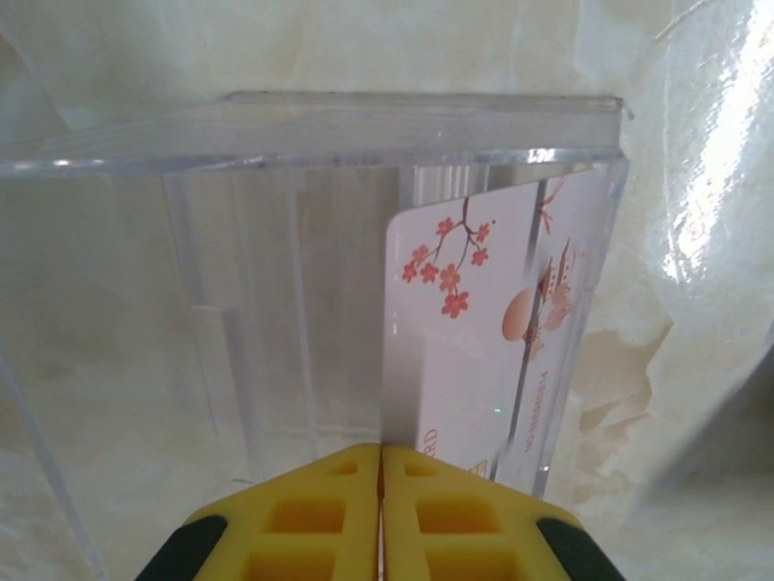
Should the jaws be shifted right to match up with the white credit card at (x=485, y=279)? (yes/no)
=> Yes.
Camera frame question: should the TCP go up or down to point at the white credit card at (x=485, y=279)?
=> up
Depth estimate for the white credit card at (x=485, y=279), please. (Unit: inches)
=> 3.3
